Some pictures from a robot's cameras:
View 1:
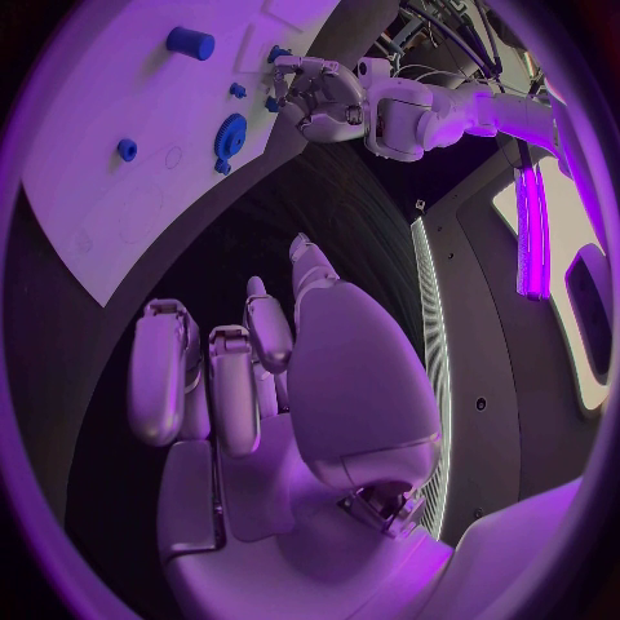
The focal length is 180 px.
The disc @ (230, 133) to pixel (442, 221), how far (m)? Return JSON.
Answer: {"answer_m": 2.94}
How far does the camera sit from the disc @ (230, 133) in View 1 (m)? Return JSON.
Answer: {"answer_m": 0.18}
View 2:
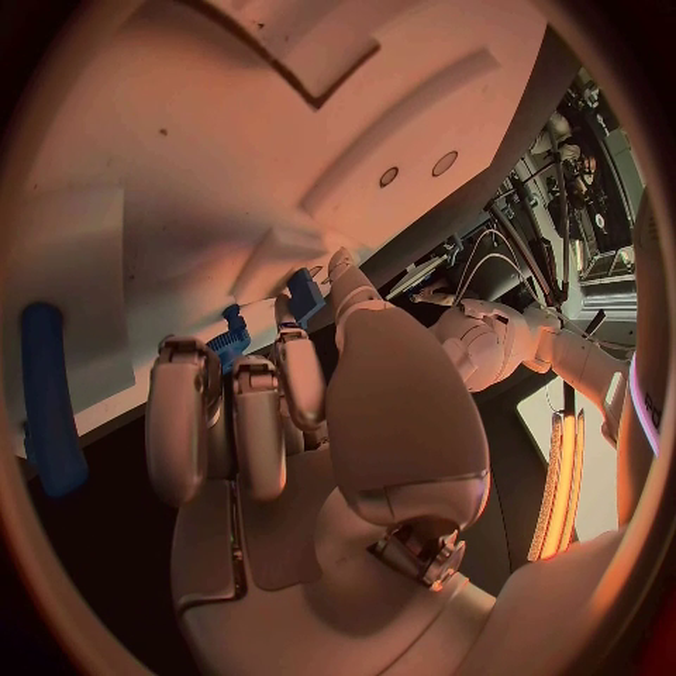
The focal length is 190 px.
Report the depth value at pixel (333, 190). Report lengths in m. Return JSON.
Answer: {"answer_m": 0.08}
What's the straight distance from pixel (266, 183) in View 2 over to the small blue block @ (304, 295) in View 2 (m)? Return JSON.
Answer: {"answer_m": 0.07}
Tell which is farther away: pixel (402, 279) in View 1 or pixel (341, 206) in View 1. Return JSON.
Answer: {"answer": "pixel (402, 279) in View 1"}
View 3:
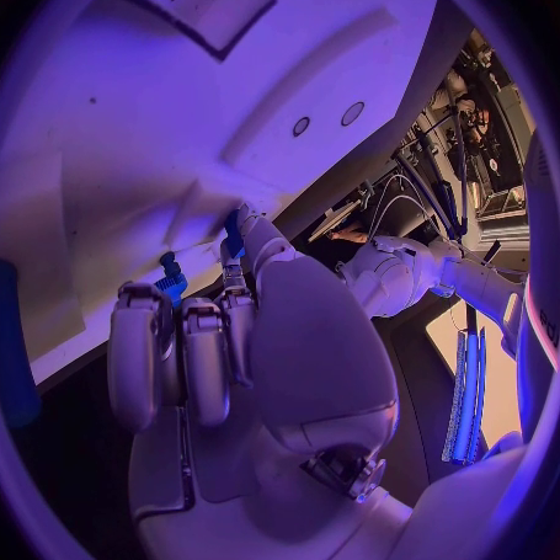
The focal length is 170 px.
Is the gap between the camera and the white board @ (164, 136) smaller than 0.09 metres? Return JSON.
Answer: {"answer": true}
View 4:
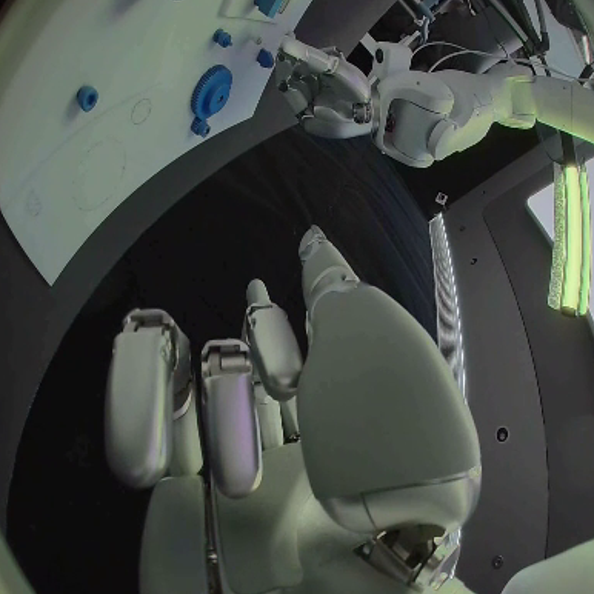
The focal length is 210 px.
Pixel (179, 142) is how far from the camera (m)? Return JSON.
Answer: {"answer_m": 0.23}
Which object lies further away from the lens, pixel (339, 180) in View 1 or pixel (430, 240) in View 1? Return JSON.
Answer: {"answer": "pixel (430, 240) in View 1"}
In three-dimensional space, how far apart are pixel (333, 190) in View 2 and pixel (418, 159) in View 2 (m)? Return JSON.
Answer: {"answer_m": 0.05}
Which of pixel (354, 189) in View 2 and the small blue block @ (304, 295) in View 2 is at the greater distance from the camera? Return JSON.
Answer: {"answer": "small blue block @ (304, 295) in View 2"}
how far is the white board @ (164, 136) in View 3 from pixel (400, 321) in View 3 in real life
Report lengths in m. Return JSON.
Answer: {"answer_m": 3.03}
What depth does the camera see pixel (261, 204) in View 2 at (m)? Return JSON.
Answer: {"answer_m": 0.07}
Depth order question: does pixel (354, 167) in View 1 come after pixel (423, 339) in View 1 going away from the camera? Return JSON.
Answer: {"answer": true}
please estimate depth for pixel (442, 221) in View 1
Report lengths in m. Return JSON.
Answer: {"answer_m": 1.99}
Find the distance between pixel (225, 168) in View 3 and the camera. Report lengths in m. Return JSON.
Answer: {"answer_m": 0.08}
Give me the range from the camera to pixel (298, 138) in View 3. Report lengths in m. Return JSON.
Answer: {"answer_m": 0.09}
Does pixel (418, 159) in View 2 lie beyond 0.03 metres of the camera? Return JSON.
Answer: {"answer": true}
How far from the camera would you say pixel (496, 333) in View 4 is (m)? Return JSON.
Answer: {"answer_m": 1.05}
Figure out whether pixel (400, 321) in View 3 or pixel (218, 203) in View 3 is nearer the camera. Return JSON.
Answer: {"answer": "pixel (218, 203) in View 3"}
